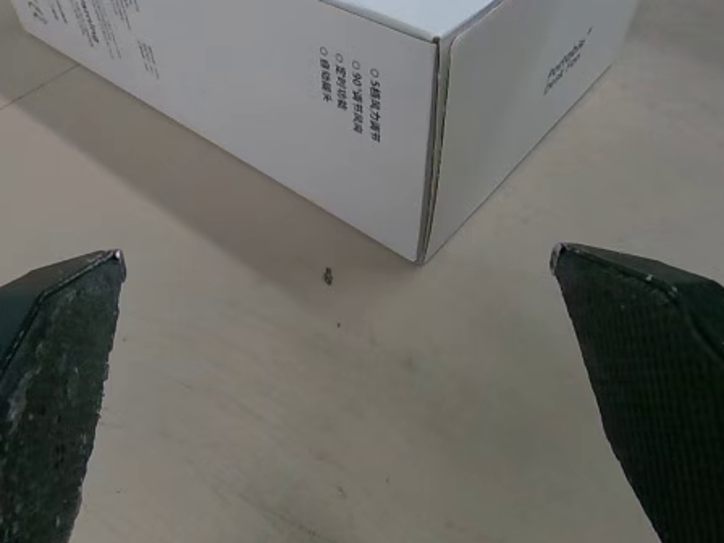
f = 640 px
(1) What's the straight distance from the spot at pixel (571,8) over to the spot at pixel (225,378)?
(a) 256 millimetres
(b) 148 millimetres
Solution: b
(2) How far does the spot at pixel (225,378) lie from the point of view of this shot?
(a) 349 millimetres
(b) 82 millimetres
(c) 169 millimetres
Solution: c
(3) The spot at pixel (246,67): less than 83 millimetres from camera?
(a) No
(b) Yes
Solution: a
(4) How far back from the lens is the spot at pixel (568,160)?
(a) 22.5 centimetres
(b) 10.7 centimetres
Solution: a
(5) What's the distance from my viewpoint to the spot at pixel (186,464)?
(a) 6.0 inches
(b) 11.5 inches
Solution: a
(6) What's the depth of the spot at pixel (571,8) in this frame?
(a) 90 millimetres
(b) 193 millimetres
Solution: b
